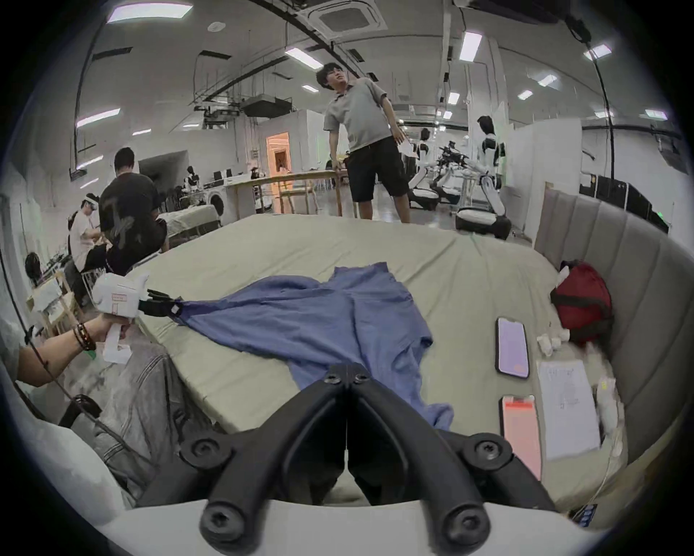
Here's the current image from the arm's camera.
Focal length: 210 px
Range to pixel x=508, y=167 (m)? Roughly is fine. Answer in a sentence. Answer: From the viewpoint of this photo, pixel x=508, y=167 is 2.3 m away.
Pixel x=517, y=206 or pixel x=266, y=203: which one is farther away from the camera? Answer in a sentence. Answer: Of pixel x=517, y=206 and pixel x=266, y=203, the one with the larger depth is pixel x=266, y=203.
How far is pixel x=391, y=216 to pixel x=263, y=151 (m)? Roughly is fine. Tell me briefly. Answer: The distance of pixel x=391, y=216 from pixel x=263, y=151 is about 6.6 m.
Estimate depth: pixel x=391, y=216. Report lengths in m. Roughly is fine. Answer in a sentence. Answer: As far as I can tell, pixel x=391, y=216 is 3.2 m from the camera.
the depth at pixel x=263, y=151 (m)? Roughly is fine. Answer in a sentence. Answer: The estimated depth of pixel x=263, y=151 from the camera is 6.7 m.
Tell me how far into the scene pixel x=254, y=158 sits, measured from the camera. Report lengths in m. Roughly is fine. Tell me briefly. Answer: The distance from the camera to pixel x=254, y=158 is 6.7 m.
Is the separation between pixel x=481, y=405 and the camera under 0.2 m? (Y/N) Answer: N.
